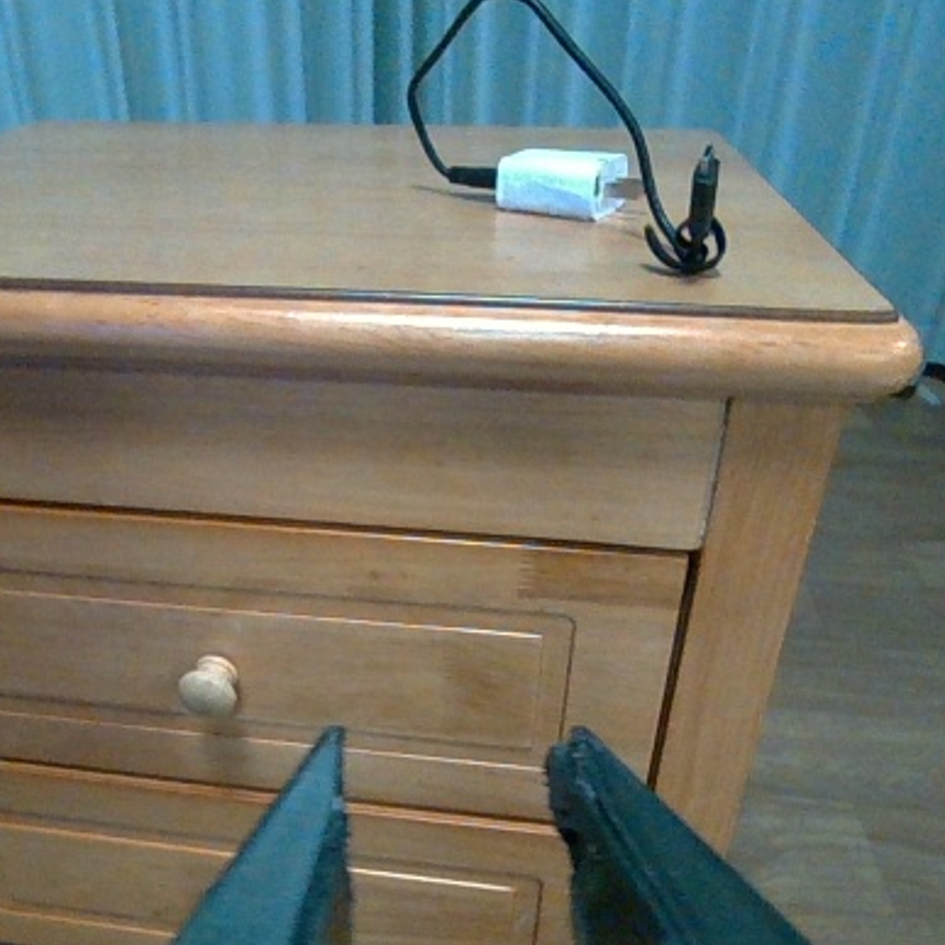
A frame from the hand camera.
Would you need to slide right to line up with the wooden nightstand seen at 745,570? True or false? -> True
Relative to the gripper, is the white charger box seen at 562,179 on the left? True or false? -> False
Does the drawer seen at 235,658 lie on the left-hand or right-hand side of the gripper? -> Left
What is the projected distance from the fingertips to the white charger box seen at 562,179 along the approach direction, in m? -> 0.347 m
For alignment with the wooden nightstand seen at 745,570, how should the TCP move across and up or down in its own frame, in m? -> Right 0.132 m, then down 0.117 m
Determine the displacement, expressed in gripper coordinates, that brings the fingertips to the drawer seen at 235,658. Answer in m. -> Left 0.060 m, then down 0.183 m, then forward 0.254 m
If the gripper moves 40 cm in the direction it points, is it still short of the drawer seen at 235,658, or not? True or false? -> False
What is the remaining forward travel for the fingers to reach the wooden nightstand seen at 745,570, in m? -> 0.221 m
